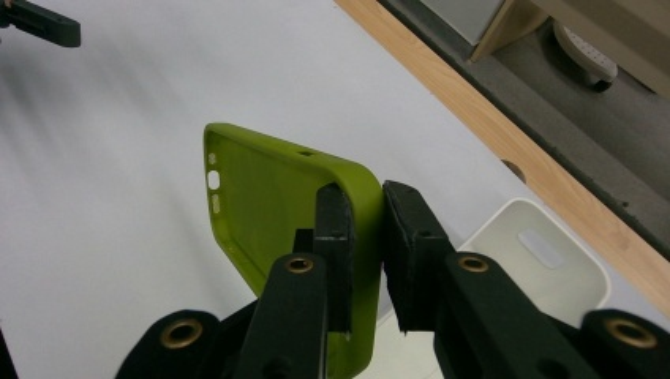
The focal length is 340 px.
point (582, 131) distance from viewpoint ... 56.4in
point (236, 296) z distance from camera ... 11.7in
point (664, 114) depth ... 62.5in
distance from camera to point (590, 199) ... 17.7in
farther from lens, point (564, 70) or point (41, 225) ... point (564, 70)
